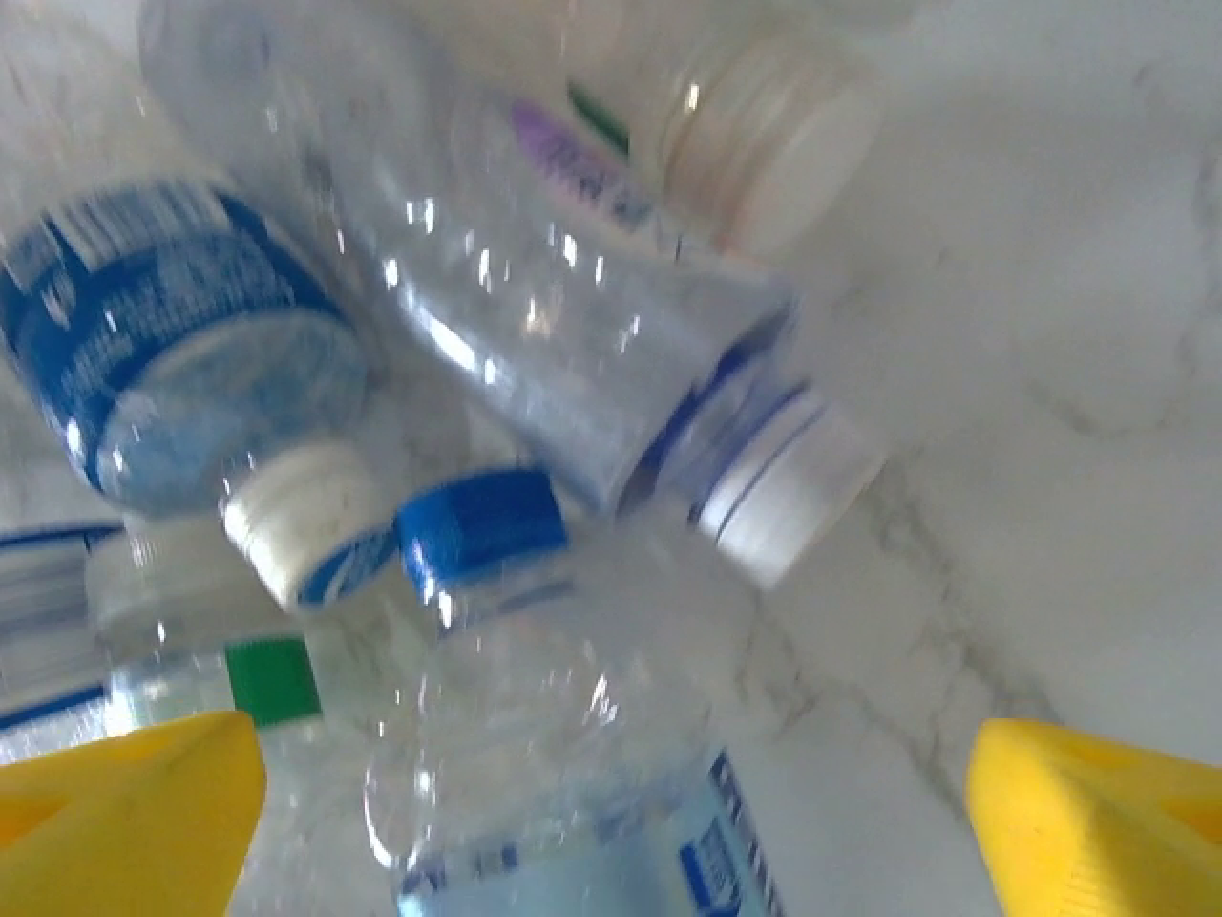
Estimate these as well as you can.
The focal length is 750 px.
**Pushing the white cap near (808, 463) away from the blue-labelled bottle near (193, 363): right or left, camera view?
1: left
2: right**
2

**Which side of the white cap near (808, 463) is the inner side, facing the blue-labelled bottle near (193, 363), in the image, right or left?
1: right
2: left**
2

